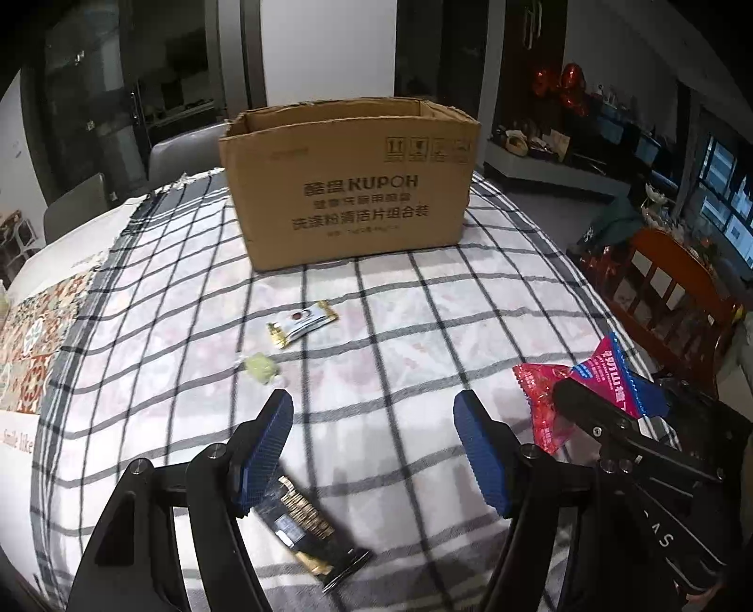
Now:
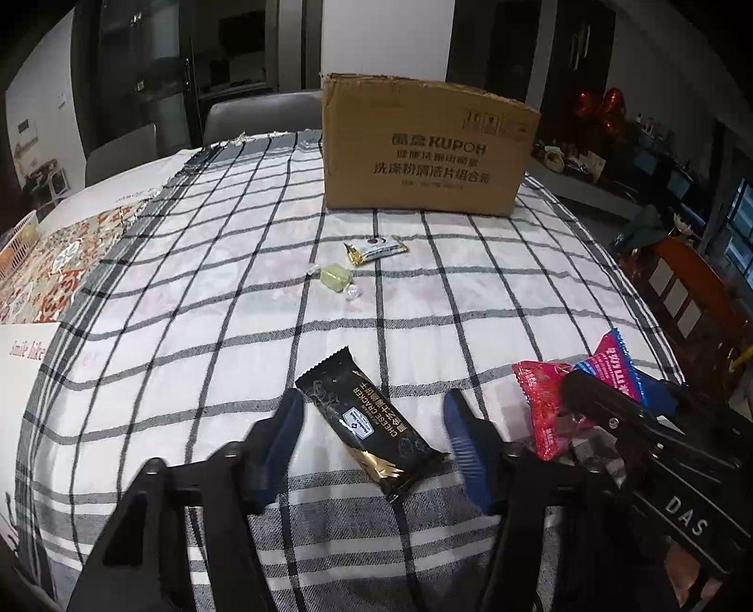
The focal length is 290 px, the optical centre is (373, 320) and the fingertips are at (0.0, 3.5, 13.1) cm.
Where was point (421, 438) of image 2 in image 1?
[349, 538]
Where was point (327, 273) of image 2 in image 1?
[250, 367]
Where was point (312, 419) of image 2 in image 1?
[252, 523]
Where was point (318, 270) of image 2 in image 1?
[243, 363]
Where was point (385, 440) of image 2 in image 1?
[315, 542]
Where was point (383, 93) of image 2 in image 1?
[284, 141]
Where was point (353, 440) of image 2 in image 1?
[287, 543]
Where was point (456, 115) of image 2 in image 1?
[375, 148]
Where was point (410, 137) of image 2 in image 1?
[326, 184]
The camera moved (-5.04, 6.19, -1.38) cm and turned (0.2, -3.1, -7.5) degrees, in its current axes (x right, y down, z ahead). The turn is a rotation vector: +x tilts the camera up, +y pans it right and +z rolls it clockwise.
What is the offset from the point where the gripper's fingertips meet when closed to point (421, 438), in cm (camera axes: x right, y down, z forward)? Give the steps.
Same point in image 1: (349, 538)
Lens distortion: too large to triangulate
Depth by eye ≈ 15.0 cm
Right of the camera ≈ 2.7 cm
Down from the camera ≈ 6.6 cm
From the fingertips = (right, down, depth) - fingertips = (2.7, 6.6, 15.0) - (0.0, 3.5, 13.1) = (2.7, 3.1, 1.9) cm
Would the fingertips close on that exact spot? no
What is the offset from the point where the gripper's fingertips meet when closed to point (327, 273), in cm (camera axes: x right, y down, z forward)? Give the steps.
Same point in image 1: (250, 367)
Lens distortion: small
Without the rotation = (250, 367) rotated by (-0.2, 3.1, 7.5) degrees = (263, 352)
Parallax in y = 352 - 273 = 79 px
Pixels from centre = 352 - 320 = 32 px
Depth = (focal length · move down - pixels from centre · move ahead) / parallax = (290 · 6.19 - 32 · (-1.38)) / 79 = (1795.1 - (-44.16)) / 79 = 1839.26 / 79 = 23.3 cm
Right of the camera = (x - centre x) · depth / focal length = (327 - 373) · 23.3 / 290 = -3.7 cm
Down from the camera = (y - centre y) · depth / focal length = (273 - 320) · 23.3 / 290 = -3.8 cm
From the fingertips = (right, down, depth) - fingertips = (-3.7, -3.8, 23.3) - (0.0, 3.5, 13.1) = (-3.7, -7.3, 10.2) cm
Would the fingertips close on that exact spot? no
